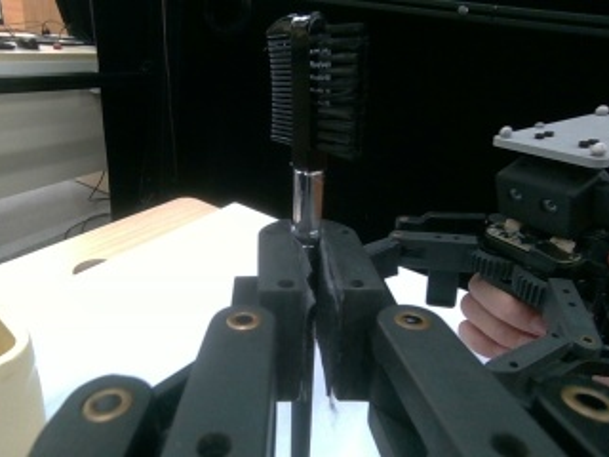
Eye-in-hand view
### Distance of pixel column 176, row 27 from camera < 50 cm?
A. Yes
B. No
B

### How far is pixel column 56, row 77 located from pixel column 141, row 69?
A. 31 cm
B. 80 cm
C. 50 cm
A

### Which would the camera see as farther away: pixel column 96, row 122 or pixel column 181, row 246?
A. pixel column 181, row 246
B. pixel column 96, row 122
B

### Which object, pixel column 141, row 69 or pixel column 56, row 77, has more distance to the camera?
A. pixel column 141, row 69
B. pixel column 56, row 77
A

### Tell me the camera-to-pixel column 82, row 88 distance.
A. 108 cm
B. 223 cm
A

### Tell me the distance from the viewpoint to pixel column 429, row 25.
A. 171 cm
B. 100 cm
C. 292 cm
B

